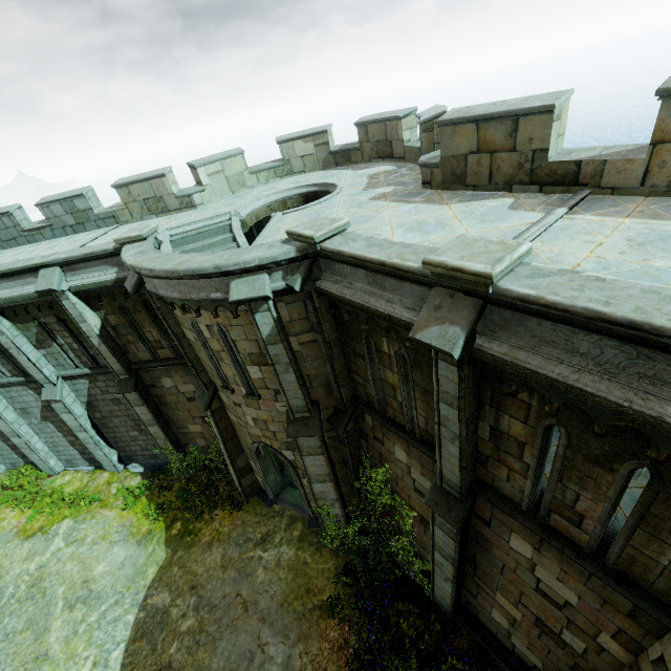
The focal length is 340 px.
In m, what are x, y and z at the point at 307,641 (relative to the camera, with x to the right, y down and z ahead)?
(-0.81, 8.93, 9.80)

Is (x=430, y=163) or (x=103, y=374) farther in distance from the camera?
(x=103, y=374)

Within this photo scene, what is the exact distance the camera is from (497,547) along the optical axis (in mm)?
7164

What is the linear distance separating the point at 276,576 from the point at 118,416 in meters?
9.52

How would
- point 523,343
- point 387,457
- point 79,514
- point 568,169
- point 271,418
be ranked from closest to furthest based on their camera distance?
point 523,343, point 568,169, point 387,457, point 271,418, point 79,514

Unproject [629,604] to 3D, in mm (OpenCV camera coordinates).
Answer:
(4513, 4127, 5148)

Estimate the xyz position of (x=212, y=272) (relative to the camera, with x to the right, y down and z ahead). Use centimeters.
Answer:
(-251, -129, 684)

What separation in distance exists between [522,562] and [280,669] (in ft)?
25.2

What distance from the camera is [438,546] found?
8086mm

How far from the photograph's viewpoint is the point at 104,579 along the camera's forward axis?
12.3 meters

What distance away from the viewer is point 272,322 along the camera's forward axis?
7.54m

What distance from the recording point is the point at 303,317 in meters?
7.84

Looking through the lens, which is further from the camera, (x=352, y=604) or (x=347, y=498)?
(x=347, y=498)

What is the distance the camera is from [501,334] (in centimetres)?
433

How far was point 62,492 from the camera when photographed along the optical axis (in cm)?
1549

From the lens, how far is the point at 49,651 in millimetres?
10586

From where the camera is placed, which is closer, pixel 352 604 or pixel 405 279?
pixel 405 279

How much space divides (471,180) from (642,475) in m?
6.68

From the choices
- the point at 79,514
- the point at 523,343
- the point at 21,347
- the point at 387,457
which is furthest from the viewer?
the point at 79,514

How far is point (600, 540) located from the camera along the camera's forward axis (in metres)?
5.18

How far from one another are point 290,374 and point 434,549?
5638 mm

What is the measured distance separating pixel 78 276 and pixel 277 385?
776cm

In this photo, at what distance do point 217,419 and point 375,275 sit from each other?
855 cm
